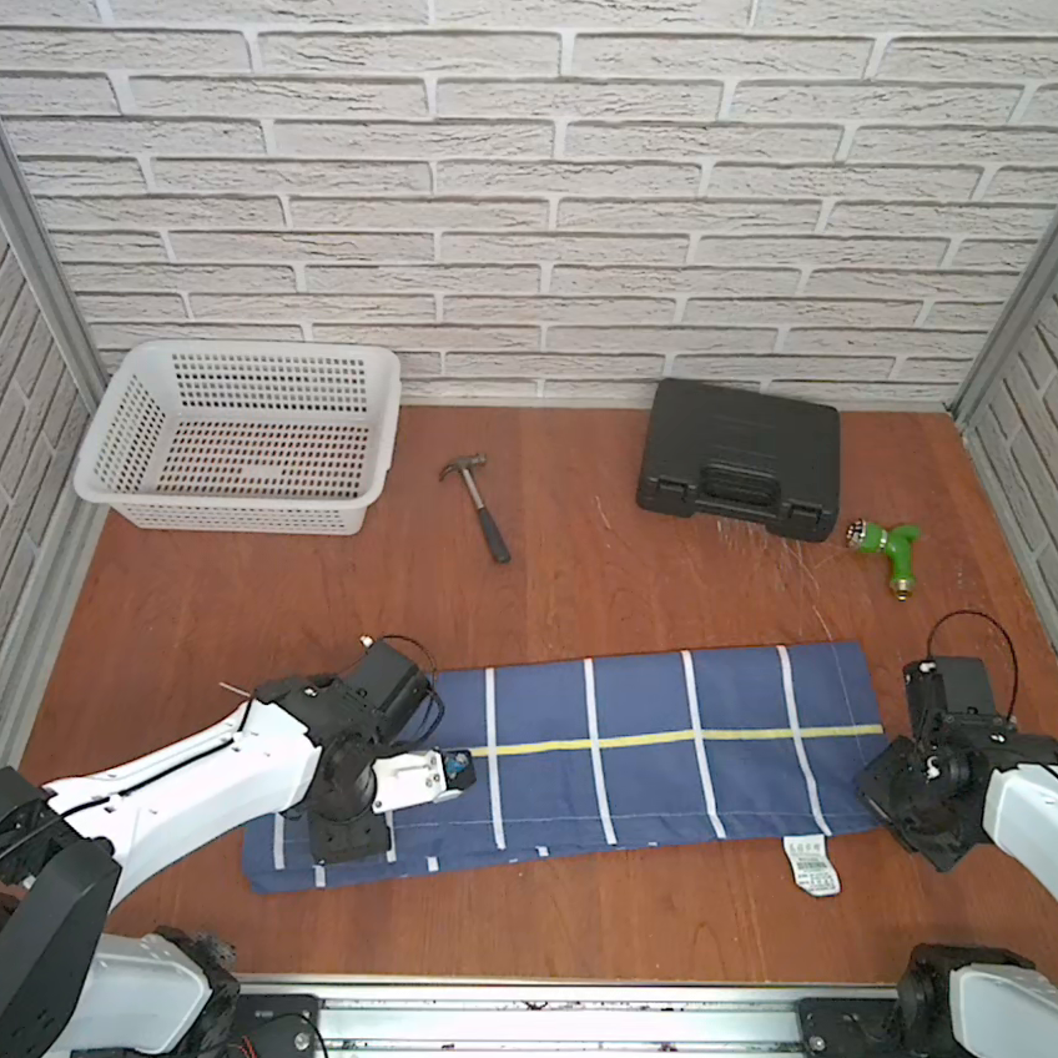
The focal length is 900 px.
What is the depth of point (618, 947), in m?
0.812
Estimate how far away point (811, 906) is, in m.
0.833
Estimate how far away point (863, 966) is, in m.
0.805
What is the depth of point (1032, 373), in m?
1.136
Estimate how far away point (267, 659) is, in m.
0.989
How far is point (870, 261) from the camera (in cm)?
109.6
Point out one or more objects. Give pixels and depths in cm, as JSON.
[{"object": "hammer with black handle", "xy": [467, 465], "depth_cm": 115.0}, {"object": "black plastic tool case", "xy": [718, 454], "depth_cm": 111.4}, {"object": "white plastic basket", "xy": [210, 434], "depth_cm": 119.0}]
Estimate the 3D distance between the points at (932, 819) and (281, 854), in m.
0.572
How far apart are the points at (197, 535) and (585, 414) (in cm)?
52.5
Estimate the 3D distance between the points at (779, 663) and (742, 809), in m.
0.166
